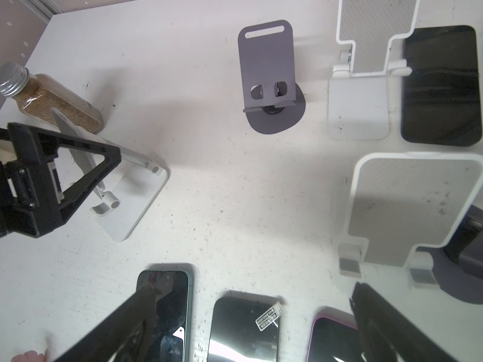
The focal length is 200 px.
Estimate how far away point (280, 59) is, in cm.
21.8
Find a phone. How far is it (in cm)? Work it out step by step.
Pixel: (238, 342)
Edge pixels: (211, 329), (278, 334)
Size in the image = √((278 - 211)² + (334 - 329)²) = 67 px
Real size ≈ 7.2 cm
Distance = focal length × real size / size in the image = 200 × 7.2 / 67 = 21.5 cm
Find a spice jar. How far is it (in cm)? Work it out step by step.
Pixel: (36, 92)
Edge pixels: (40, 120), (56, 81)
Size in the image = √((56 - 40)² + (120 - 81)²) = 42 px
Real size ≈ 5.8 cm
Distance = focal length × real size / size in the image = 200 × 5.8 / 42 = 27.6 cm
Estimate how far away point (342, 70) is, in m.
0.203
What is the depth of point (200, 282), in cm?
23.9
